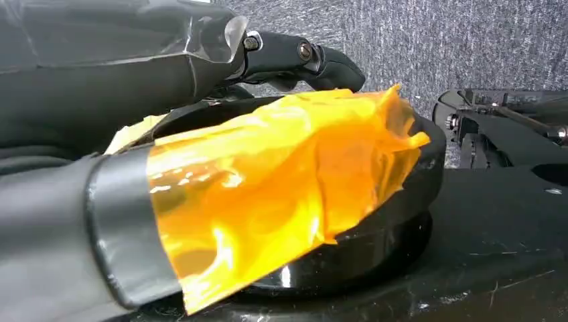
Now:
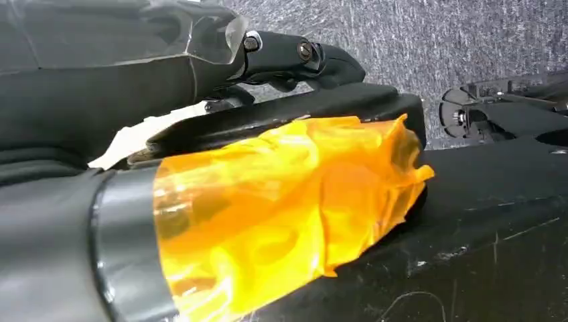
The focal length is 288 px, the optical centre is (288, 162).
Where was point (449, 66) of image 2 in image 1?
[450, 68]
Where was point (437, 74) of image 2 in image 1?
[438, 73]
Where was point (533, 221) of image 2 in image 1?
[531, 272]
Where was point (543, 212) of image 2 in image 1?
[542, 264]
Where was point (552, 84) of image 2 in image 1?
[545, 103]
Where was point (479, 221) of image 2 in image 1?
[483, 268]
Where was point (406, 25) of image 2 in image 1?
[416, 17]
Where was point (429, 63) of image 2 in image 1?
[432, 61]
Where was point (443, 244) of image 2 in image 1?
[446, 289]
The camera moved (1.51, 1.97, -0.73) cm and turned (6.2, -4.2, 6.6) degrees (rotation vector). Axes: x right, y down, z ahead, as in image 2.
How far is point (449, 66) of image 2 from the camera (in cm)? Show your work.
Same point in image 1: (450, 68)
Lens distortion: small
Without the rotation = (450, 68) rotated by (-6.2, 4.2, -6.6) degrees = (463, 79)
Parallax in x = 463 - 449 = 14 px
Pixels from centre = 463 - 288 = 175 px
Depth = (focal length * move right - pixels from centre * move ahead) / parallax = (288 * 1.51 - 175 * (-0.73)) / 14 = (434.88 - (-127.75)) / 14 = 562.63 / 14 = 40.2 cm
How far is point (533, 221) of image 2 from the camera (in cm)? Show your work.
Same point in image 1: (531, 272)
Lens distortion: small
Without the rotation = (531, 272) rotated by (-6.2, 4.2, -6.6) degrees = (597, 285)
Parallax in x = 597 - 533 = 64 px
Pixels from centre = 597 - 288 = 309 px
Depth = (focal length * move right - pixels from centre * move ahead) / parallax = (288 * 1.51 - 309 * (-0.73)) / 64 = (434.88 - (-225.57)) / 64 = 660.45 / 64 = 10.3 cm
